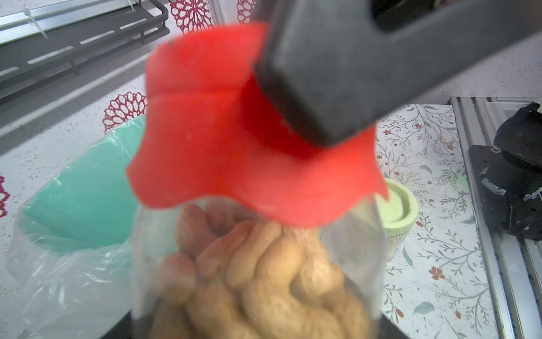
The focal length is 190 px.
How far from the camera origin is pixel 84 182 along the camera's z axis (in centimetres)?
25.0

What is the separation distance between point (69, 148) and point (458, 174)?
84.0 centimetres

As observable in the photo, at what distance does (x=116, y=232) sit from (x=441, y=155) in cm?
65.5

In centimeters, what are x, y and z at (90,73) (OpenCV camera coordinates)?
(-38.2, -20.3, 43.4)

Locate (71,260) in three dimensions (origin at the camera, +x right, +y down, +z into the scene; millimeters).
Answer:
(-133, 62, 135)

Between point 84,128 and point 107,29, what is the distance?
0.21 m

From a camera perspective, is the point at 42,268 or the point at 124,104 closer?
the point at 42,268

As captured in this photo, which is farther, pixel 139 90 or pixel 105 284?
pixel 139 90

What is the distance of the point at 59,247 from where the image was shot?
0.18 m

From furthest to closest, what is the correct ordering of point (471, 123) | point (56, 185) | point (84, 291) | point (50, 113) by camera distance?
1. point (471, 123)
2. point (50, 113)
3. point (56, 185)
4. point (84, 291)

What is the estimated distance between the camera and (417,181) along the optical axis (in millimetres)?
404

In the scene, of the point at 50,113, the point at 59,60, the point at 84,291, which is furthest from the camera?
the point at 50,113

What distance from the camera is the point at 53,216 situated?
0.706 ft

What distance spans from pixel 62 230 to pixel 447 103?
88.9 centimetres

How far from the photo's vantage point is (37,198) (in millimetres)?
208

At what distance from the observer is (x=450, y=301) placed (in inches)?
10.67

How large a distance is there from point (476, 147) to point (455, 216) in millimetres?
189

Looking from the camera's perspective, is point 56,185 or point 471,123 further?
point 471,123

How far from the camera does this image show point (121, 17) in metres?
0.43

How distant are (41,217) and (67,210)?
1.01 inches

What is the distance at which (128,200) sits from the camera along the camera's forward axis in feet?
0.95

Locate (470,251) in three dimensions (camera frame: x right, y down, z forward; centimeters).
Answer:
(34.7, 12.7, 30.9)

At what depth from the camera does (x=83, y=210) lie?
0.800ft
